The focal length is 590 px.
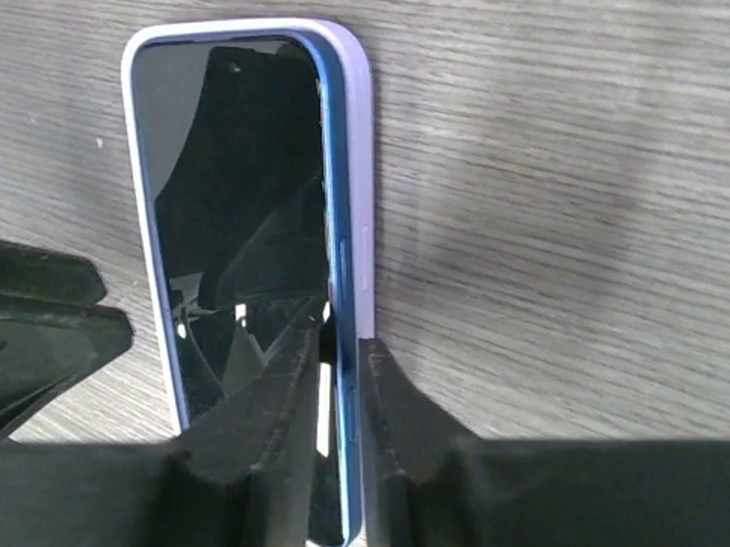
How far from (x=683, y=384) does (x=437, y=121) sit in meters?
0.08

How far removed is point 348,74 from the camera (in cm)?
13.4

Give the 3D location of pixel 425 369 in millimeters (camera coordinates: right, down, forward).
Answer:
(16, 26, 162)

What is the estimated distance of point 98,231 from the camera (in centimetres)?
21.1

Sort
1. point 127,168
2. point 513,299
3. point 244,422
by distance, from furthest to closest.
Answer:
point 127,168 → point 513,299 → point 244,422

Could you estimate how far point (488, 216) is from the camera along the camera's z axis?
140 mm

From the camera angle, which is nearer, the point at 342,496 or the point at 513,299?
the point at 513,299

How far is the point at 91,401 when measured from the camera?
25.0cm

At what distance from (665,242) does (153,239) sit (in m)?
0.14

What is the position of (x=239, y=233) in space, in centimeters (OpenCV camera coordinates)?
(-3.5, -1.1, 16.2)

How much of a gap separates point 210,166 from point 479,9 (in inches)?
3.09

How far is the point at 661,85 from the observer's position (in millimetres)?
115

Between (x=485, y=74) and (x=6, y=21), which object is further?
(x=6, y=21)

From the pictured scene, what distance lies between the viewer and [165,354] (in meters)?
0.20

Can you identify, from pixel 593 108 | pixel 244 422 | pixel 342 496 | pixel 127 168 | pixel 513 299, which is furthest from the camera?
pixel 127 168

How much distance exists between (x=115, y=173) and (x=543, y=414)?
0.15m

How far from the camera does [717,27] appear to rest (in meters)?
0.11

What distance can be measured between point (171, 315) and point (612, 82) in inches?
5.56

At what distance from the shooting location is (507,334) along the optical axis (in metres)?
0.15

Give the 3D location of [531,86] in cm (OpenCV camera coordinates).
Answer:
(3.5, -3.9, 12.6)

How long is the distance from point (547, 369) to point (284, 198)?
3.05 inches

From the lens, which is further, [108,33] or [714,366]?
[108,33]

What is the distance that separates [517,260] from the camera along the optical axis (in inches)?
5.51
